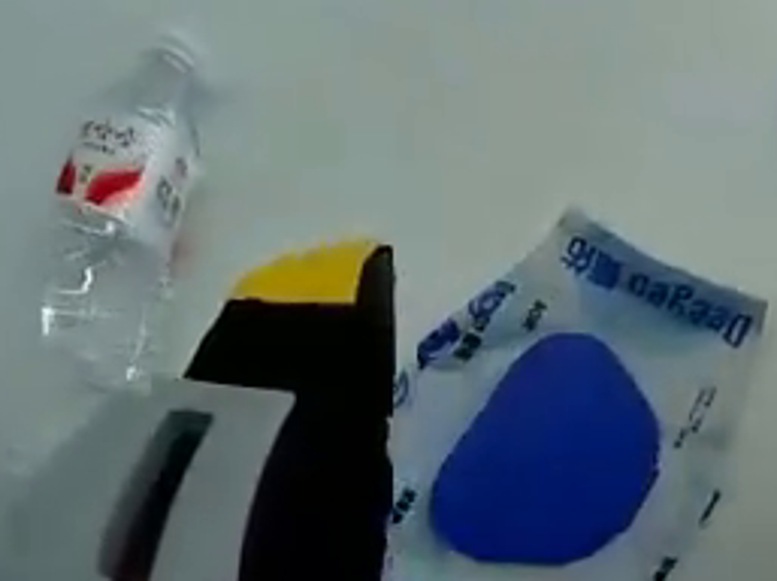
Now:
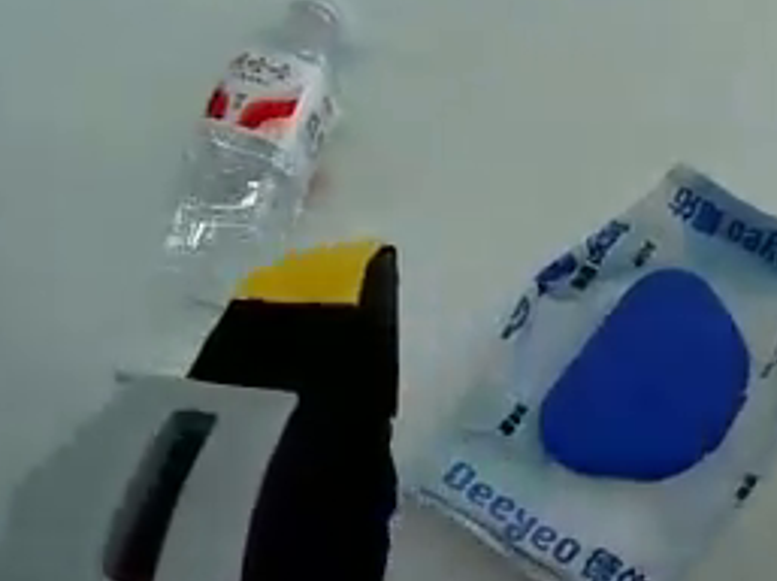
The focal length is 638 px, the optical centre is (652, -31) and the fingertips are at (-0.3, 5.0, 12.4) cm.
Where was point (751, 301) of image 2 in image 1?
[658, 362]
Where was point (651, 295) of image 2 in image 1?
[544, 362]
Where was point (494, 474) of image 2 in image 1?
[392, 560]
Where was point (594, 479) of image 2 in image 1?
[495, 567]
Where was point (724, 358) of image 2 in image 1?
[630, 429]
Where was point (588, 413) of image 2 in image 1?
[482, 497]
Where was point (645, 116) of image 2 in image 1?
[537, 147]
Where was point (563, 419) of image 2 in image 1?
[456, 504]
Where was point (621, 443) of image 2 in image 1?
[521, 528]
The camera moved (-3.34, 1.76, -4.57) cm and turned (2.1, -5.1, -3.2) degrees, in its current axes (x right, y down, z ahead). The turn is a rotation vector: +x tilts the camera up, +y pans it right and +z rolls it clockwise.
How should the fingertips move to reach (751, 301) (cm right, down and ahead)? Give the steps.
In image 1: (658, 362)
Lens distortion: too large to triangulate
Depth: about 27.5 cm
Right of the camera: about 4.8 cm
Down from the camera: about 16.0 cm
From the fingertips = (right, down, depth) - fingertips = (4.8, 16.0, 27.5) - (-0.3, 5.0, 12.4) = (5.1, 11.0, 15.1) cm
Between the fingers? no
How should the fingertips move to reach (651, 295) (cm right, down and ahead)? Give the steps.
In image 1: (544, 362)
Lens distortion: too large to triangulate
Depth: about 26.4 cm
Right of the camera: about -0.1 cm
Down from the camera: about 14.9 cm
From the fingertips = (right, down, depth) - fingertips = (-0.1, 14.9, 26.4) - (-0.3, 5.0, 12.4) = (0.2, 9.9, 14.0) cm
Between the fingers? no
